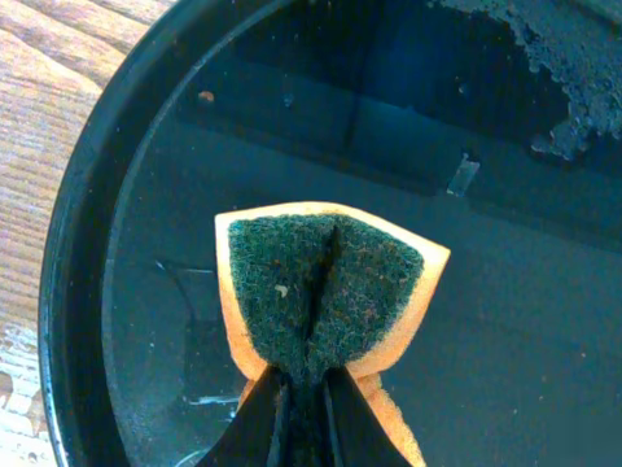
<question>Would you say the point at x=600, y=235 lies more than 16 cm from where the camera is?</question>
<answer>Yes.</answer>
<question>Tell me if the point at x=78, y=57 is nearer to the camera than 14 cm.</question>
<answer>No.</answer>
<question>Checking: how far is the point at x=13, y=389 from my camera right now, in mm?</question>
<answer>166</answer>
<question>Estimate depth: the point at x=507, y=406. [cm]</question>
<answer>19.1</answer>
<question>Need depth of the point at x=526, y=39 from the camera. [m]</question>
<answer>0.207</answer>
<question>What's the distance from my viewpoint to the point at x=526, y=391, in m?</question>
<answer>0.193</answer>
